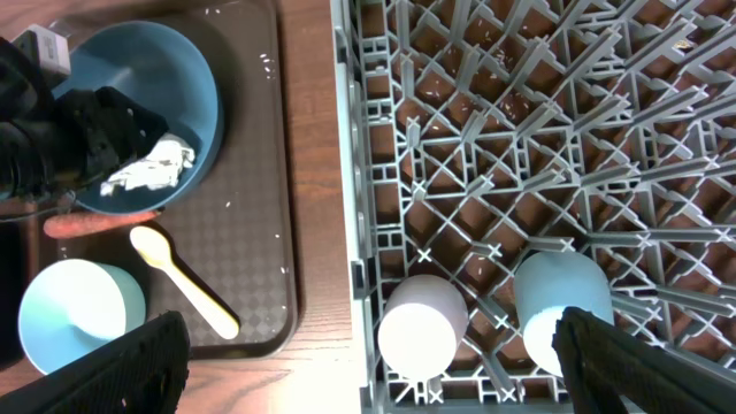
nearest pick (pixel (499, 33), pixel (17, 242))	pixel (499, 33)
pixel (431, 33) depth value (cm)	38.6
sensor-to-pixel (367, 179) distance (cm)	35.2
camera depth of pixel (326, 76) (cm)	40.9
pixel (230, 289) depth (from camera) (cm)	40.0
camera-to-pixel (378, 83) distance (cm)	39.0
